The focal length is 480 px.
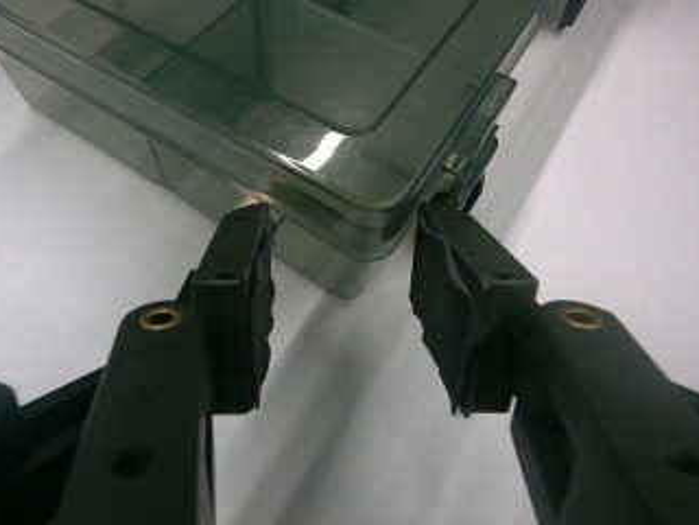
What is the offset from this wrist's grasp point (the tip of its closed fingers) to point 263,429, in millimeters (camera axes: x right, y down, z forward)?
(-22, 38, 1)

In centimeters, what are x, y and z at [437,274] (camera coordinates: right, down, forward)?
(1.6, 0.2, 9.0)

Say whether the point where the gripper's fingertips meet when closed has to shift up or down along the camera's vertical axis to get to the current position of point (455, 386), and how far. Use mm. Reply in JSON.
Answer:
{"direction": "down", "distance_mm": 20}

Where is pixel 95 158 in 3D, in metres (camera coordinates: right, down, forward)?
(-0.080, -0.033, 0.142)

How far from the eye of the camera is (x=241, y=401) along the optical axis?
78mm

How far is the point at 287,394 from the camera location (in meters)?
0.12

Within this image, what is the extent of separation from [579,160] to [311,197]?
0.11 meters

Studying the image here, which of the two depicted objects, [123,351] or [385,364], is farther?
[385,364]

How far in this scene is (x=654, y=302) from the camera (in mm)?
141

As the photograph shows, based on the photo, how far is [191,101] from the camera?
9.9cm

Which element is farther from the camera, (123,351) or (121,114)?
(121,114)

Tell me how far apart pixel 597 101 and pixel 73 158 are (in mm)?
181

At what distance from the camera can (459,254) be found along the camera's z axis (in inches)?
3.31

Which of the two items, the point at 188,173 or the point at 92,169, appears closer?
the point at 188,173

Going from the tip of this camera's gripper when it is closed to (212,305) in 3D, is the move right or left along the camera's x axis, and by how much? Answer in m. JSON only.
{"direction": "left", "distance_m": 0.022}

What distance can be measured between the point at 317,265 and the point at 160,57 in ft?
0.20

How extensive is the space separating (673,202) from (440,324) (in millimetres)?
114

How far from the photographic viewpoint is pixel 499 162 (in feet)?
0.52

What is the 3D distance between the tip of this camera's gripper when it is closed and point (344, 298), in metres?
0.02

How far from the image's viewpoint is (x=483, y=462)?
4.56 inches

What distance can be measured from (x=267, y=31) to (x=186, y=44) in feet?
0.06

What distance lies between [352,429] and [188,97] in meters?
0.09

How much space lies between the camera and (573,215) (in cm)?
15.2

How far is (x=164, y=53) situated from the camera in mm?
106

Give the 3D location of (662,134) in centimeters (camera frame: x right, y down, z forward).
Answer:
(10.9, -4.4, 17.3)

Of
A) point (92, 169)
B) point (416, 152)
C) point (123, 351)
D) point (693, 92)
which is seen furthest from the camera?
point (693, 92)

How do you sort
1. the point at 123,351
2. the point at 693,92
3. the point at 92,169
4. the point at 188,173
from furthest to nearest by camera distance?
the point at 693,92, the point at 92,169, the point at 188,173, the point at 123,351
